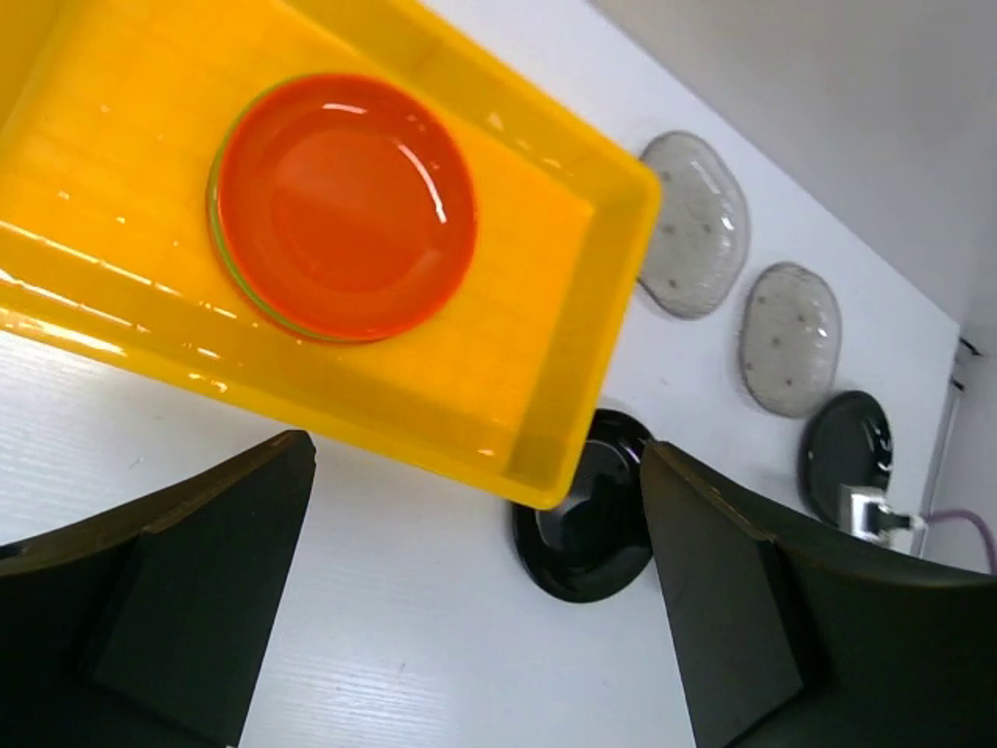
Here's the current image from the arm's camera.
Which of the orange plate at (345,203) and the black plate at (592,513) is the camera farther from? The farther one is the black plate.
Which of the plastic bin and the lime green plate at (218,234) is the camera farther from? The farther one is the plastic bin.
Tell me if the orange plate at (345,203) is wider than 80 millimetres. yes
